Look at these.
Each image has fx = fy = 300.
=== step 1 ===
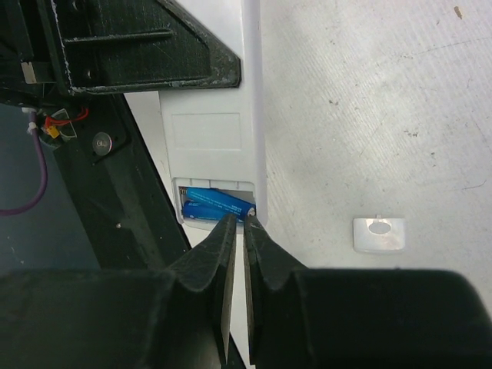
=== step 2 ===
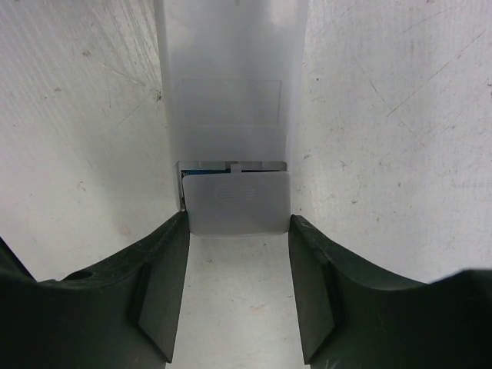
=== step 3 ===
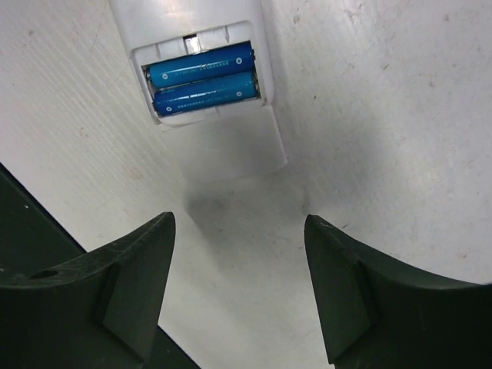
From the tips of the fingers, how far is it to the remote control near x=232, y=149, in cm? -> My estimate: 3.5 centimeters.
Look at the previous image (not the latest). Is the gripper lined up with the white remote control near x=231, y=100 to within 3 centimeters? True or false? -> false
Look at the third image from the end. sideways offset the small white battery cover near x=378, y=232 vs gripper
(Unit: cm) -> I'd say 13.5 centimeters right.
